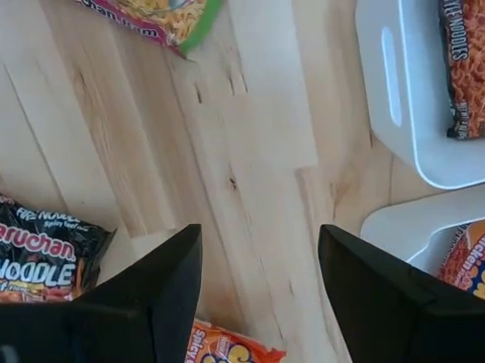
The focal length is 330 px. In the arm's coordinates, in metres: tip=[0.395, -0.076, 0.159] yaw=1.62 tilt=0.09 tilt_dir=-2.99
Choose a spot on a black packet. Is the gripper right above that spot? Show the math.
Black packet: at (15, 251)
Spot straight below the gripper: (245, 152)
Offset right in the picture ≈ -0.186 m
Offset up in the picture ≈ -0.076 m
Picture right, in the arm's axes = (cos(yaw), sin(yaw)) = (cos(1.62), sin(1.62)) = (-0.049, 0.999)
Picture up, in the arm's axes = (-sin(yaw), cos(yaw)) = (-0.999, -0.049)
Move = offset right × picture right + offset up × picture up = -0.186 × (-0.049, 0.999) + (-0.076) × (-0.999, -0.049) = (0.085, -0.182) m
Goal = tip + move = (0.395, -0.076) + (0.085, -0.182) = (0.480, -0.258) m
Length of the move = √(0.085² + (-0.182)²) = 0.201 m
Lined up (within 0.02 m)? 0.201 ≥ 0.02, so no
